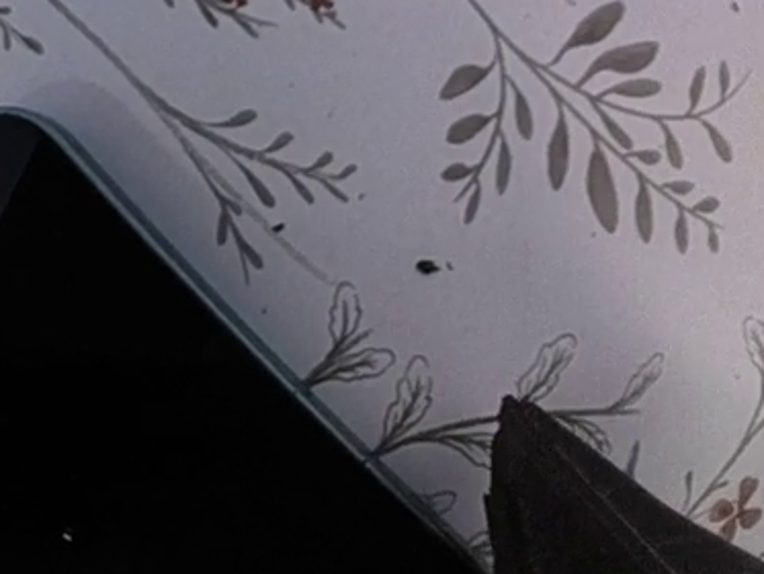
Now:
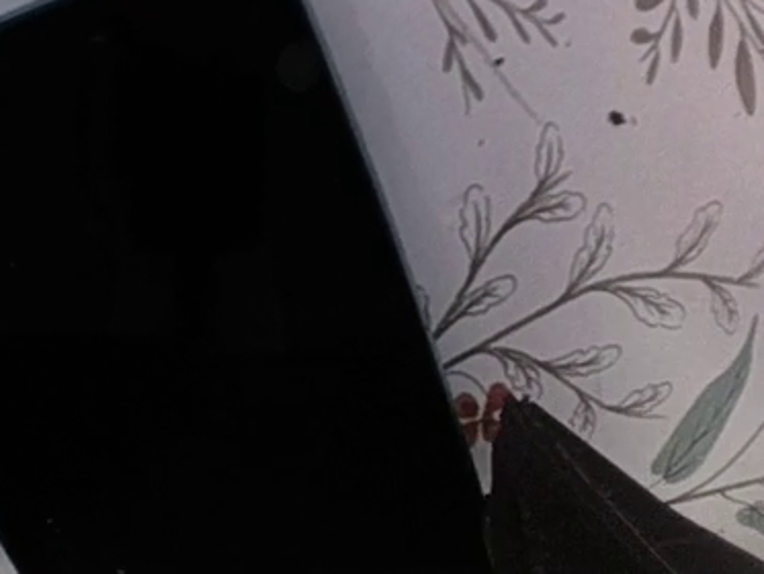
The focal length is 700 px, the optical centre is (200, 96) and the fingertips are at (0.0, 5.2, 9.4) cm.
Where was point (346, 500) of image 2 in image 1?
out of view
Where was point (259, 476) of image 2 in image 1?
out of view
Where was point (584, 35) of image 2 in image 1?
[382, 184]
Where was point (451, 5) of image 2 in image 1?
[222, 176]
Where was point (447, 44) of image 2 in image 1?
[220, 216]
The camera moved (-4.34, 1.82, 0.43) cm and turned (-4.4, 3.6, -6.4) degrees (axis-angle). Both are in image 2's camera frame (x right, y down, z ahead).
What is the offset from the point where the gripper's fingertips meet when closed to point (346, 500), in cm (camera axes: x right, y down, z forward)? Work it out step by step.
Match in image 1: out of view, so can't triangulate
Depth ≈ 9.6 cm
Right of the camera ≈ 2.3 cm
Down from the camera ≈ 6.3 cm
From the fingertips = (right, down, depth) − fingertips = (2.3, 6.3, 9.6) − (0.0, 5.2, 9.4) = (2.3, 1.1, 0.2) cm
Between the fingers? maybe
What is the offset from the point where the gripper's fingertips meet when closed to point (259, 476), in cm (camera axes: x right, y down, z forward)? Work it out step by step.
Match in image 1: out of view, so can't triangulate
Depth ≈ 9.6 cm
Right of the camera ≈ 0.9 cm
Down from the camera ≈ 5.8 cm
From the fingertips = (right, down, depth) − fingertips = (0.9, 5.8, 9.6) − (0.0, 5.2, 9.4) = (0.9, 0.6, 0.2) cm
Between the fingers? yes
